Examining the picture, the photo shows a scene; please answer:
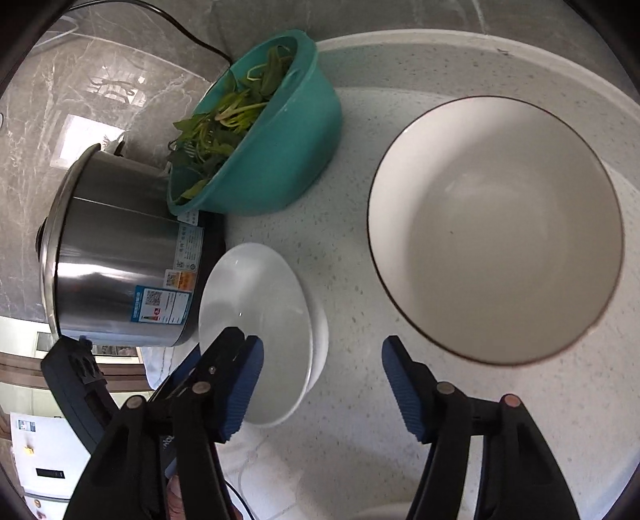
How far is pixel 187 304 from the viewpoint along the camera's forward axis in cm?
23.9

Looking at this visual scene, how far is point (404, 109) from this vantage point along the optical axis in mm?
157

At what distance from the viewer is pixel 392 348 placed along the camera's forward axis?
9.8cm

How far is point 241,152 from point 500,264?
167mm

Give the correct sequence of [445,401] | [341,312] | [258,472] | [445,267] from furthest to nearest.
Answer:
[258,472] > [341,312] > [445,267] > [445,401]

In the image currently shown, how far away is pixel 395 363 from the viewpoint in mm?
92

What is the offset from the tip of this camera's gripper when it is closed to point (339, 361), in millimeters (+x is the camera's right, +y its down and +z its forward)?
(12, 22, 36)

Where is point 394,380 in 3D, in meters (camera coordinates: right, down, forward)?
(0.029, 0.041, 0.089)

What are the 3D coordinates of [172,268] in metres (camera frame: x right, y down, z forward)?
(-0.150, -0.010, 0.217)

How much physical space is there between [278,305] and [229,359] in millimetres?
95

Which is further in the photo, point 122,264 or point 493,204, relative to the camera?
point 122,264

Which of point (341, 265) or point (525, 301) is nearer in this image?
point (525, 301)

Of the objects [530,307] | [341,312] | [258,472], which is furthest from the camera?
[258,472]

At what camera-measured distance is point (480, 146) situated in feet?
0.352

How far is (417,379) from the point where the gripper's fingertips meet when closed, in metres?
0.061

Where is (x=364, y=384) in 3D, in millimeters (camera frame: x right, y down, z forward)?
(29, 71, 151)

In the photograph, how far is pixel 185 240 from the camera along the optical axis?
0.225m

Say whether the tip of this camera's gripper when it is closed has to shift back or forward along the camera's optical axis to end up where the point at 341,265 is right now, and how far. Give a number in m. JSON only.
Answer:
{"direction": "forward", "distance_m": 0.047}

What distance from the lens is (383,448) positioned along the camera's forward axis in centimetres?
13.3

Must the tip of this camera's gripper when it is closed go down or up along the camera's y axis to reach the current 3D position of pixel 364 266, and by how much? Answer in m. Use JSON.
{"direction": "up", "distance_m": 0.044}

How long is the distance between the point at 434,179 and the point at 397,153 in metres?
0.032

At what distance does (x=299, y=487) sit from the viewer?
6.56 inches

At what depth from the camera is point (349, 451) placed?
0.148 m

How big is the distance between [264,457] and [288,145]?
0.280m

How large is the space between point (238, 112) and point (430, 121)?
0.138m

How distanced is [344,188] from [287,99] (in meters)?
0.082

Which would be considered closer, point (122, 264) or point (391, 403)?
point (391, 403)
